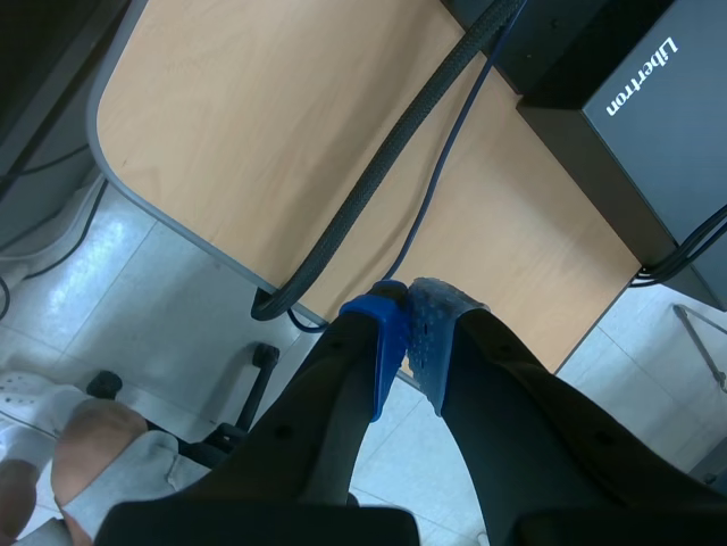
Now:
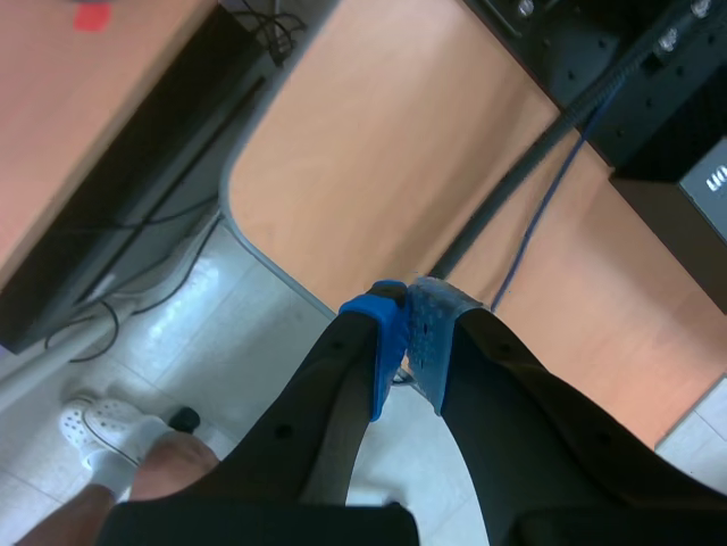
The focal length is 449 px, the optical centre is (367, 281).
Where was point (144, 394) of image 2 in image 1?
[54, 362]
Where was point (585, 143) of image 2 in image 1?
[492, 69]
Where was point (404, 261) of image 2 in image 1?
[310, 206]
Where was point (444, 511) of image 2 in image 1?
[380, 439]
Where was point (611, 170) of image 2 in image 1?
[518, 97]
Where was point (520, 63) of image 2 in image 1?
out of view
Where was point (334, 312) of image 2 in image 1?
[239, 263]
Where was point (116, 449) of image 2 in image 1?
[27, 424]
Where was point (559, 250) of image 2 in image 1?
[469, 184]
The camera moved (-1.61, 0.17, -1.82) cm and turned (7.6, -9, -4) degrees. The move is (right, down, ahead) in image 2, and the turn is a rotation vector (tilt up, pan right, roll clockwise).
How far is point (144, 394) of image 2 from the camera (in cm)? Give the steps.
Match in image 1: (54, 362)
Lens distortion: small
Without the rotation = (54, 362) rotated by (-7.6, 9, 4) degrees = (136, 396)
Shift in x = 136 − 144 = -8 px, too small to triangulate
Depth ≈ 120.6 cm
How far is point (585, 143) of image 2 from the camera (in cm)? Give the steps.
Match in image 1: (492, 69)
Lens distortion: small
Without the rotation = (492, 69) rotated by (-7.6, 9, 4) degrees = (576, 139)
Shift in x = 576 − 585 = -9 px, too small to triangulate
Depth ≈ 35.3 cm
